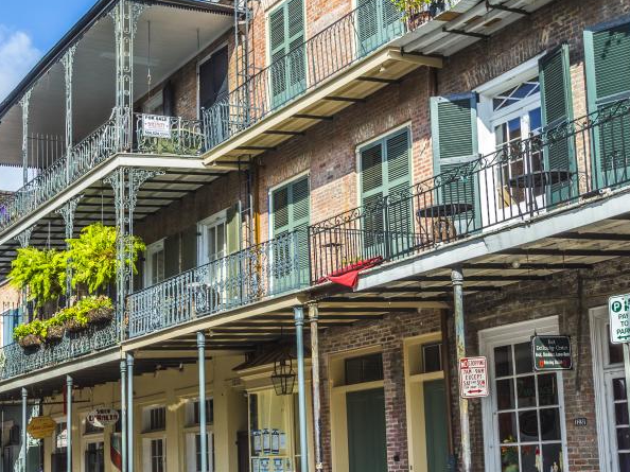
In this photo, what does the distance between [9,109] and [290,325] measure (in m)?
11.6

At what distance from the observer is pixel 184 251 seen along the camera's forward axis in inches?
879

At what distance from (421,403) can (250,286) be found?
3.39 meters

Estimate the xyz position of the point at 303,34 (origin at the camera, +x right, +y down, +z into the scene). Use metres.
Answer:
(-0.19, -3.41, 18.79)

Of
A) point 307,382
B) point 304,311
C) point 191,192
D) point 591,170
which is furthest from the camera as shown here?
point 191,192

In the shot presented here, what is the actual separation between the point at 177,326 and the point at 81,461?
1207 cm

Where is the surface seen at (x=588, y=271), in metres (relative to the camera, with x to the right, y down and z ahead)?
(3.22, 0.42, 13.23)

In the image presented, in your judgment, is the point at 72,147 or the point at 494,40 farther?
the point at 72,147

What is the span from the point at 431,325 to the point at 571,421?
2895 mm

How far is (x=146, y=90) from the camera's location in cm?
2424

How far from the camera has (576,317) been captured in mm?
13379

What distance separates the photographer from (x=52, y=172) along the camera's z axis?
79.6 feet

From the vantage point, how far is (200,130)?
2134 cm

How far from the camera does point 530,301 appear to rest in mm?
14038

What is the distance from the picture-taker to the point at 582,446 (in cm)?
1320

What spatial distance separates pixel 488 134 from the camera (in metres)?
14.8

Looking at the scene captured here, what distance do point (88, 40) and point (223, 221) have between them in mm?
4383

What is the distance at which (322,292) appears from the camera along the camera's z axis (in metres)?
14.2

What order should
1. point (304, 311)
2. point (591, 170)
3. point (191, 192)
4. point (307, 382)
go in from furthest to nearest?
point (191, 192) → point (307, 382) → point (304, 311) → point (591, 170)

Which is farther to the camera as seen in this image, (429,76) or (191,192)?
(191,192)

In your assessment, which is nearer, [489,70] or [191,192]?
[489,70]

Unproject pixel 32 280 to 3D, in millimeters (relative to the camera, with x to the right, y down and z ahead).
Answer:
(-6131, 964, 23605)

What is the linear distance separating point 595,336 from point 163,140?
10.1 m
